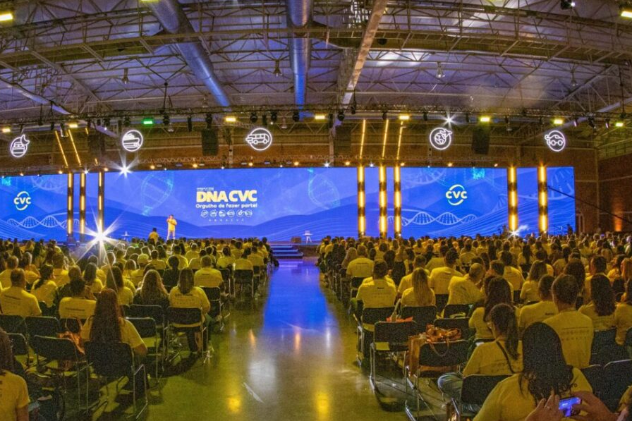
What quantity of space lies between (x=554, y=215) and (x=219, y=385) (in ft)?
85.5

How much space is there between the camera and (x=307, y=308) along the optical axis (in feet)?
40.5

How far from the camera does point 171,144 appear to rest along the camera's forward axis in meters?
27.2

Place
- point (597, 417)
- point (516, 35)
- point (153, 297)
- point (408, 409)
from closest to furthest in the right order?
point (597, 417) → point (408, 409) → point (153, 297) → point (516, 35)

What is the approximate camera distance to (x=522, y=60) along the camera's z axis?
62.2 feet

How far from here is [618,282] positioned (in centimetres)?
898

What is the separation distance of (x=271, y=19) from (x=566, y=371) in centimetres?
1347

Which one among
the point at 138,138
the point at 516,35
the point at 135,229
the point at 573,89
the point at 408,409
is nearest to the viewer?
the point at 408,409

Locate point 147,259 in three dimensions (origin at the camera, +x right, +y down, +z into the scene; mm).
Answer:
(-3891, 1136, 12302)

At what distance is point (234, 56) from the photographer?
17486mm

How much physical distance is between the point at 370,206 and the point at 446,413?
23246 millimetres

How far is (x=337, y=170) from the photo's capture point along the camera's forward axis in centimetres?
2728

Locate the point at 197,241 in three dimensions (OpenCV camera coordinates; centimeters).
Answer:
(-420, 110, 1895)

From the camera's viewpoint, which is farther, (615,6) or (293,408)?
(615,6)

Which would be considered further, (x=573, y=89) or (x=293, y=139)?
(x=293, y=139)

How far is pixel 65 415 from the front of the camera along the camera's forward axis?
5.44 m

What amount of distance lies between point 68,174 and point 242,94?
37.0 feet

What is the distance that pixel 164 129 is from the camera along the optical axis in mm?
26621

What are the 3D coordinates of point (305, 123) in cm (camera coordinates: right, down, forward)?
(-60, -423, 2694)

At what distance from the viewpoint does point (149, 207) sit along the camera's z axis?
88.6 feet

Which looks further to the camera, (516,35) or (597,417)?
(516,35)

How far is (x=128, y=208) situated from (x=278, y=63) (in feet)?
43.7

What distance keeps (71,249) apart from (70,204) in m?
4.67
